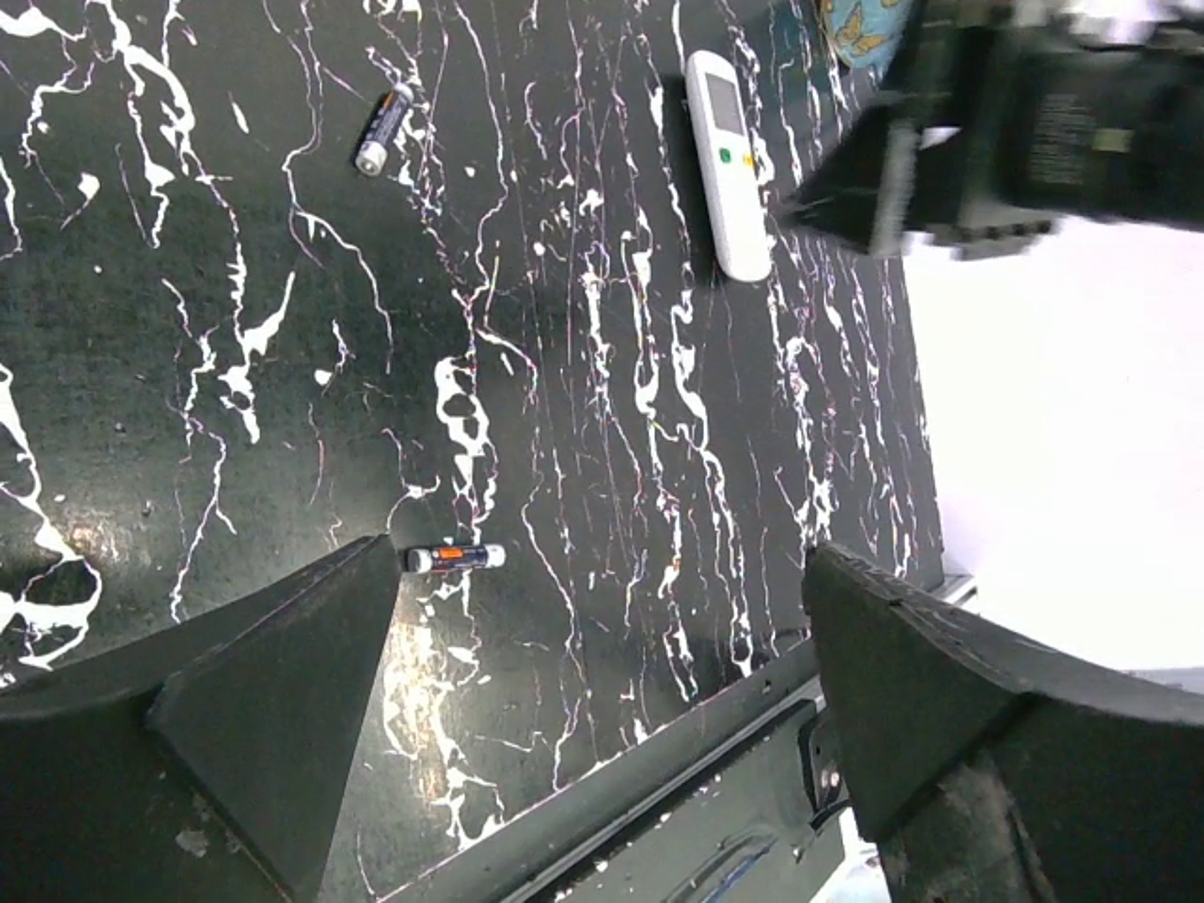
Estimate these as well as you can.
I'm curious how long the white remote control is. 149 millimeters.
